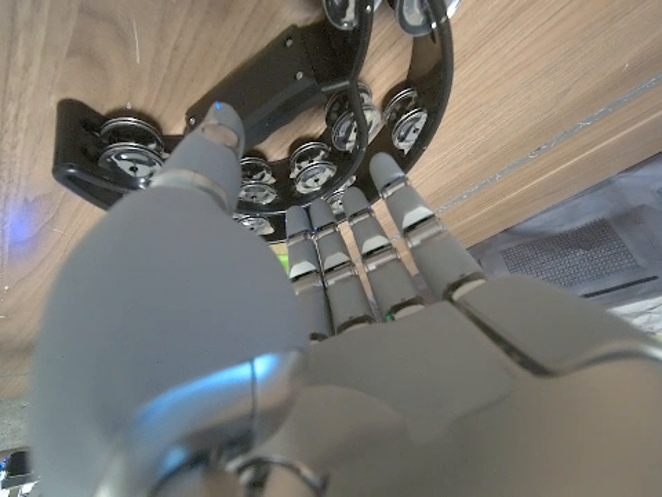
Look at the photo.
How far is the tambourine near (294, 76) from where the picture was taken? Answer in inches. No need to be exact. Leave out the unit. Answer: 6
How far from the camera would you say the spot at pixel (349, 135) is? Answer in inches. No need to be exact. Leave out the unit. Answer: 9
Does the spot at pixel (349, 78) or the spot at pixel (604, 68) sit farther from the camera? Answer: spot at pixel (604, 68)
Depth to the spot at pixel (619, 72), please. Answer in inches. No need to be exact. Leave out the unit. Answer: 12
Is it the spot at pixel (320, 174) or the spot at pixel (535, 122) that's farther from the camera? Answer: spot at pixel (535, 122)
Say the depth of the spot at pixel (157, 68). Answer in inches. No need to be exact. Leave out the unit. Answer: 7
How far is it from the tambourine near (294, 76) over to the spot at pixel (349, 78)? Answer in inches. No need to be exact. Leave out the unit. Answer: 1
Length of the straight line joining the spot at pixel (157, 68) and the spot at pixel (320, 174)? Answer in inches. No need to be exact. Leave out the unit. Answer: 5
